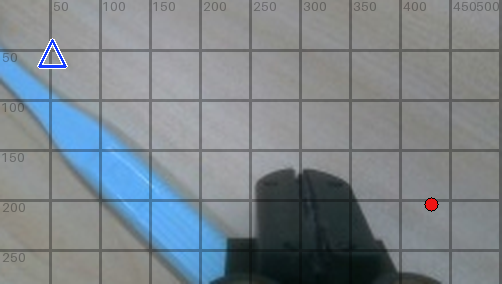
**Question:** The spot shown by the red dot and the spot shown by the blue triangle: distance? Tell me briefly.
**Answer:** Best guess: 0.111m.

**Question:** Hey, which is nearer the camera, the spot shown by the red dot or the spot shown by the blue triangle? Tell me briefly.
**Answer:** The spot shown by the red dot, by the look of it.

